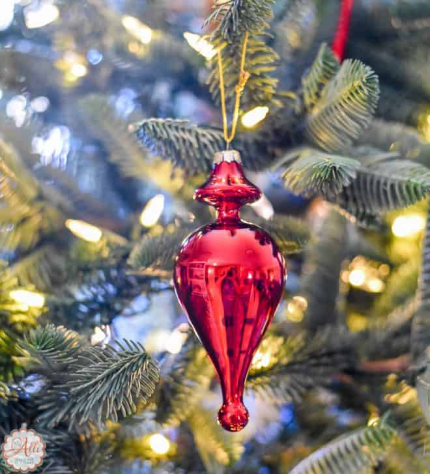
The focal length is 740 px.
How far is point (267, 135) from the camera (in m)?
0.417
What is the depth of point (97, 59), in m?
0.520
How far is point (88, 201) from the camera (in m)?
0.491
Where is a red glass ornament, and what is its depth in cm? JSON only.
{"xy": [229, 283], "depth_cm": 34.0}
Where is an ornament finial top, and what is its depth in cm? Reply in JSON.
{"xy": [227, 156], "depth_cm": 36.4}
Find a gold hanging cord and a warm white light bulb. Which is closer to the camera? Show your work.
Gold hanging cord: pixel (237, 90), depth: about 37.3 cm
Warm white light bulb: pixel (84, 230), depth: about 44.7 cm
Comparison: 37.3 < 44.7
Closer: gold hanging cord
